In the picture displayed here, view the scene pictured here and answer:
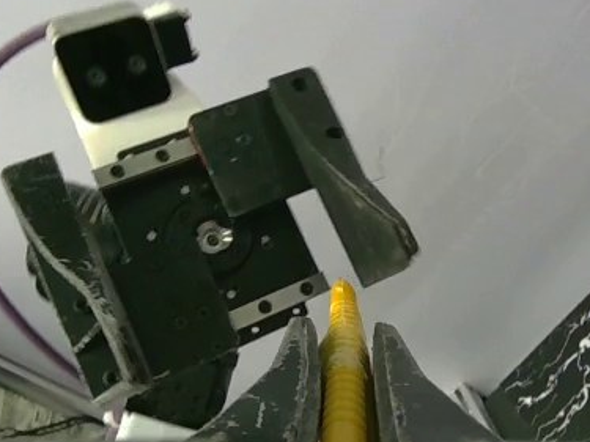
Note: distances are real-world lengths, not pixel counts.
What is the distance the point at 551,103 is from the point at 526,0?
121 mm

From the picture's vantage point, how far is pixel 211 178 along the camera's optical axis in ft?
0.884

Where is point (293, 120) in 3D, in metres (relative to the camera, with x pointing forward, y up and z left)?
(0.259, 0.041, 0.000)

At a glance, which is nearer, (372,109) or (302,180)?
(302,180)

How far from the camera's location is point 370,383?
11.7 centimetres

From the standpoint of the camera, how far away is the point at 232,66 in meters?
0.664

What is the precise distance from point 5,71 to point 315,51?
310mm

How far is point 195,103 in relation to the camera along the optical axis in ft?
0.966

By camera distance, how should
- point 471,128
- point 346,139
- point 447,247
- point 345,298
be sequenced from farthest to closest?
point 447,247
point 471,128
point 346,139
point 345,298

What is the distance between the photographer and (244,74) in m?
0.669

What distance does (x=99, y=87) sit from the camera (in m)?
0.279

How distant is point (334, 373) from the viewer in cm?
11.8

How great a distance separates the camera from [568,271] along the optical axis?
775 mm

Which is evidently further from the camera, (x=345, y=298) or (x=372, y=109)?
(x=372, y=109)

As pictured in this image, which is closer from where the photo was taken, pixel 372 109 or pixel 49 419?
pixel 372 109

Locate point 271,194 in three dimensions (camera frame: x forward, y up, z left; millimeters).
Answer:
(269, 11, 10)

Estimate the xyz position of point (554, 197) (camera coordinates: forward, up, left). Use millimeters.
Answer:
(750, 30, -327)

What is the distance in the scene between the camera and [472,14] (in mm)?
663

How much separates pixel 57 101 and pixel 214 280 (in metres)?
0.471

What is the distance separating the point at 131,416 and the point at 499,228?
1.756 ft

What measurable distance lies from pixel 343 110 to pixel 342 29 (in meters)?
0.086

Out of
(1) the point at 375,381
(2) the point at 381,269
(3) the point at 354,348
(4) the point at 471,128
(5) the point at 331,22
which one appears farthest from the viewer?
(4) the point at 471,128

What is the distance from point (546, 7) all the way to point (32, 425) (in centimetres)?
76.7
